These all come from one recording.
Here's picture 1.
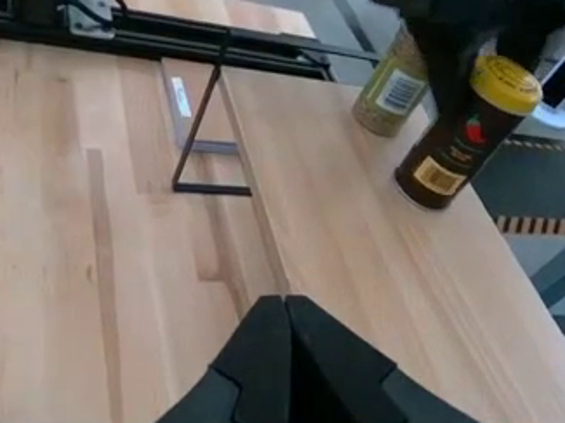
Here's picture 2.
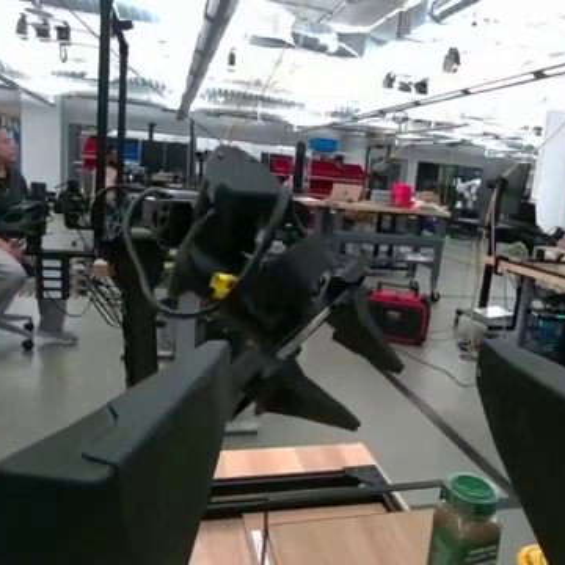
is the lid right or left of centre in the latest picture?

right

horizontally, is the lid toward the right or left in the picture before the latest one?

right

